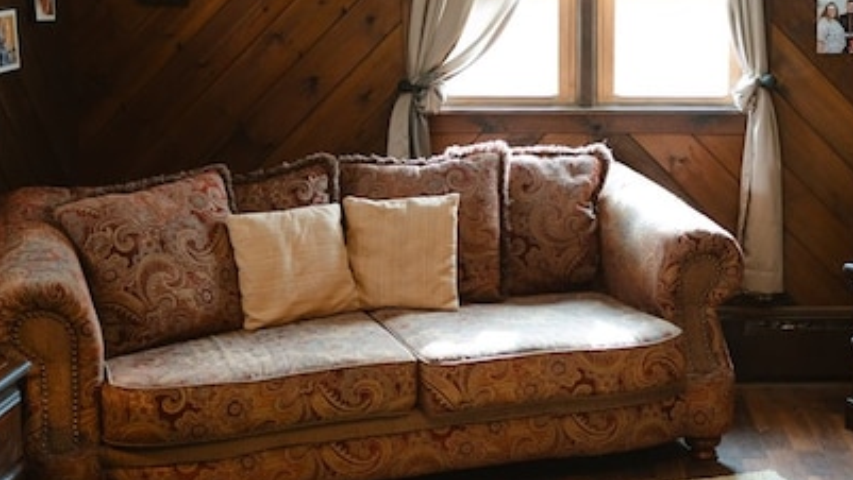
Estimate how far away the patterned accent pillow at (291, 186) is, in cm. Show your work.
Endpoints: (231, 191), (338, 176)
True size ≈ 34.3 cm
Size in the image = sqrt((338 - 231)^2 + (191 - 176)^2) = 108 px
Focal length ≈ 1580 px
Depth = focal length * true size / size in the image = 1580 * 34.3 / 108 = 501.8 cm
